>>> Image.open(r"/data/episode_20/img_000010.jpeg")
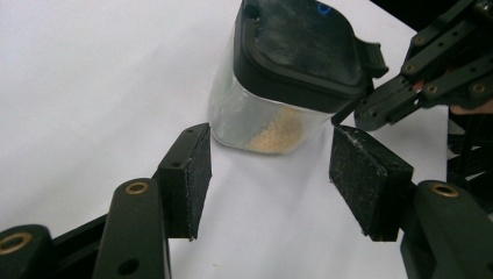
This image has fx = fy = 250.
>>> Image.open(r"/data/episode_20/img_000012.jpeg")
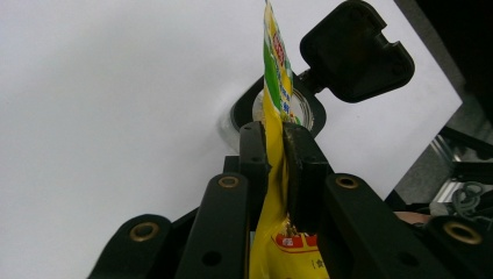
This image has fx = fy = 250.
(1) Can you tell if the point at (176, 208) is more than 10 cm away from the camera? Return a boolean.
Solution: true
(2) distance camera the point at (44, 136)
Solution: 24 cm
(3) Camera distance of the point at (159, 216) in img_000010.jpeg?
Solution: 6 cm
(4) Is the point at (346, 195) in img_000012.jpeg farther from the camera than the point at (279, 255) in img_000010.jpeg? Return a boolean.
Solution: false
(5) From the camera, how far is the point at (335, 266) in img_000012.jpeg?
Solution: 7 cm
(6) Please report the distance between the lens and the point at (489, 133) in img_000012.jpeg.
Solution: 133 cm
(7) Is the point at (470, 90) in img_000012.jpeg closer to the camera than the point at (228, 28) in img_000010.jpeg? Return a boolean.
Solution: false
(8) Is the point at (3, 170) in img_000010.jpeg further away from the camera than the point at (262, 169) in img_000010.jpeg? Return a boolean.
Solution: false
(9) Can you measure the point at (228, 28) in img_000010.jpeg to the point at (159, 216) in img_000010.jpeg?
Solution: 24 cm
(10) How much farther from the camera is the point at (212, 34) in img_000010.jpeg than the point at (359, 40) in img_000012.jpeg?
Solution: 7 cm
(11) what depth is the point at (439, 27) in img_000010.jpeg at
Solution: 17 cm
